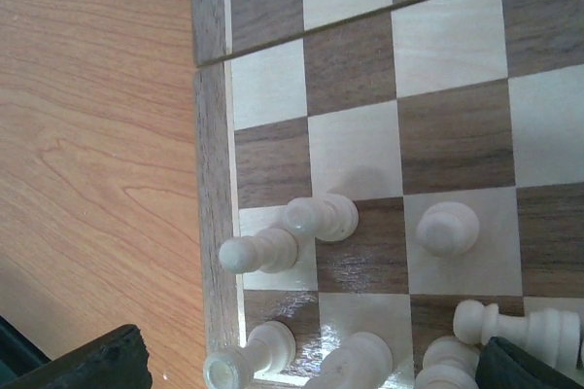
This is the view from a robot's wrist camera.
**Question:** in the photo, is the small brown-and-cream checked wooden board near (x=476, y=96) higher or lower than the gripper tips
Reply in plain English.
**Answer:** The small brown-and-cream checked wooden board near (x=476, y=96) is higher in the photo.

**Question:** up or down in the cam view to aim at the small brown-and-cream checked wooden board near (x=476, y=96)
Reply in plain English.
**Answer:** To face the small brown-and-cream checked wooden board near (x=476, y=96) head-on, the arm should shift in its camera frame up.

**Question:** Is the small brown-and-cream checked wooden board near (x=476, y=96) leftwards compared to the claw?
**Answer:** No.

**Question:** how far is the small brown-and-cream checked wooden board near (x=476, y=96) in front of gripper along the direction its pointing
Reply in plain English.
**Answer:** The fingertips would draw level with the small brown-and-cream checked wooden board near (x=476, y=96) after a forward move of 41 millimetres.

